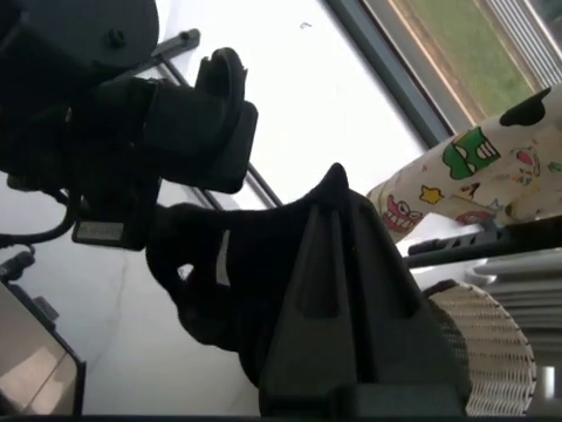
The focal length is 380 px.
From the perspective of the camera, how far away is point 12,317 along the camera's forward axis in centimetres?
60.5

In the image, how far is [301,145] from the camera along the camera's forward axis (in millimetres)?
1137

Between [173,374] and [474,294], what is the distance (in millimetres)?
689

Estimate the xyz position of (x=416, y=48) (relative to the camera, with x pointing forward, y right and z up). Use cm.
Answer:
(118.4, 43.3, 51.9)

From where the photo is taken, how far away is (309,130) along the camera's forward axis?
1.158 meters

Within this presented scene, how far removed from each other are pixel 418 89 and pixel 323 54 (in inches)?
13.38

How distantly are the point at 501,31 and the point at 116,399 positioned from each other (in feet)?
4.347

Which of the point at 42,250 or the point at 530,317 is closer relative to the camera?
the point at 42,250

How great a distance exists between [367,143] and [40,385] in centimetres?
102.2

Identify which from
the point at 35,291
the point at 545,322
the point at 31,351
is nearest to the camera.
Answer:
the point at 31,351

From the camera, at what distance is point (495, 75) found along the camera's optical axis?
42.17 inches

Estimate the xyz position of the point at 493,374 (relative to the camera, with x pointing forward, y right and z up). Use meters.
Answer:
(0.782, 0.458, -0.353)

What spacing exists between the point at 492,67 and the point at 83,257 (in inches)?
47.10

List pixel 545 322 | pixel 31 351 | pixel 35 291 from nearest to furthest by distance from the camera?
pixel 31 351
pixel 35 291
pixel 545 322

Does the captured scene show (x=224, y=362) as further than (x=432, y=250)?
Yes

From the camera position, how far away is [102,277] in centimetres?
88.5

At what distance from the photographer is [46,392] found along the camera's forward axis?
59.1 centimetres

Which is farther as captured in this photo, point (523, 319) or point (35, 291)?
point (523, 319)

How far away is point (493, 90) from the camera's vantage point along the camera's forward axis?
3.607 feet

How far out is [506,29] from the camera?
0.984m

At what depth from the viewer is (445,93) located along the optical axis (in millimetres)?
1201

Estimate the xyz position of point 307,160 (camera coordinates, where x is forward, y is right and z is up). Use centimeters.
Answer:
(113.5, 8.1, 15.2)

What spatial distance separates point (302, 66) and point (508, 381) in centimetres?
101.1
